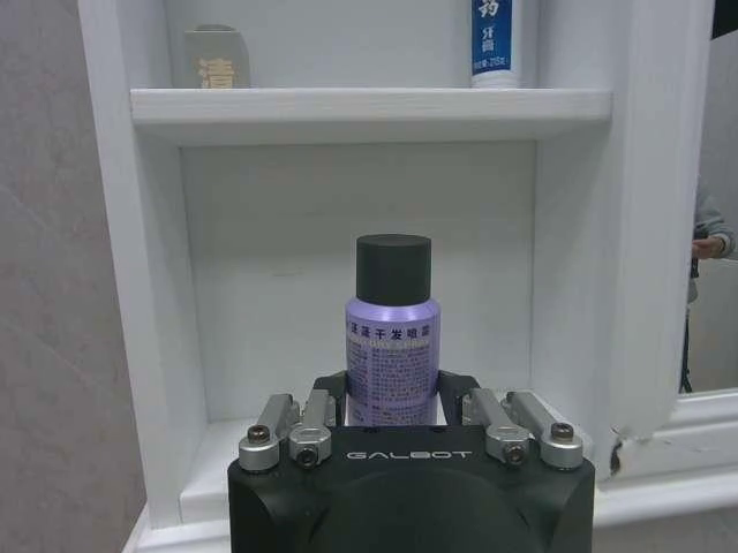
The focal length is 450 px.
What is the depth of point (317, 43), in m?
0.31
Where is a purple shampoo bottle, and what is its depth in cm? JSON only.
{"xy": [392, 357], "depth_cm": 19.4}
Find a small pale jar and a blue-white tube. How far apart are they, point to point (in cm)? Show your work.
Small pale jar: at (217, 58), depth: about 25.5 cm
Blue-white tube: at (498, 40), depth: about 30.5 cm
Difference in the image plane: about 17.8 cm
Depth difference = 30.5 - 25.5 = 5.0 cm
Total distance = sqrt(difference in the image plane^2 + depth difference^2) = sqrt(17.8^2 + 5.0^2) = 18.5 cm
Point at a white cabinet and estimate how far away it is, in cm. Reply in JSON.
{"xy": [370, 106], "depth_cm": 23.9}
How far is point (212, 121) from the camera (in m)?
0.23
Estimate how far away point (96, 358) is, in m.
0.33
